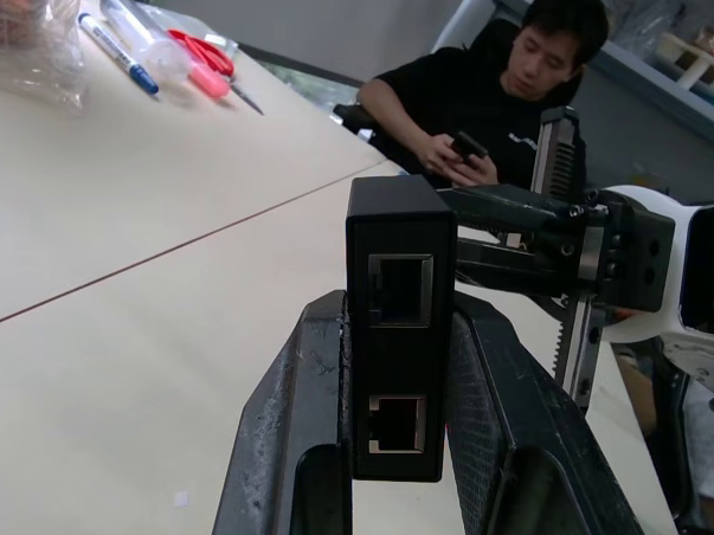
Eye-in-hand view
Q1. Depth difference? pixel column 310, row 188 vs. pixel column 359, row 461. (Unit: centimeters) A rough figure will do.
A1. 34 cm.

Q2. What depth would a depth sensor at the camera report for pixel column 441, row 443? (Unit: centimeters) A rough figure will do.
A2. 9 cm.

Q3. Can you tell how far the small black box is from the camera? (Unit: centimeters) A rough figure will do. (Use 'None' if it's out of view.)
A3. 9 cm.

